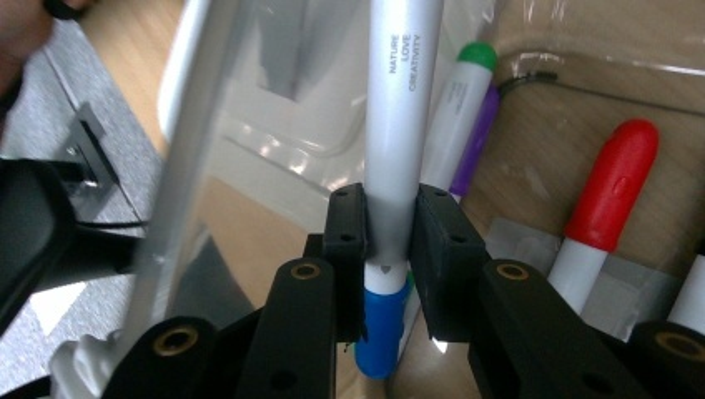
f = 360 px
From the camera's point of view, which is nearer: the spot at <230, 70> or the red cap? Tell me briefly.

Going with the red cap.

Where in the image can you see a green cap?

<478, 55>

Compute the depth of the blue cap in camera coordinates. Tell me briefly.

About 5 inches from the camera.

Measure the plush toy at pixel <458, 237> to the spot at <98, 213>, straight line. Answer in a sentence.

I can't see the plush toy here.

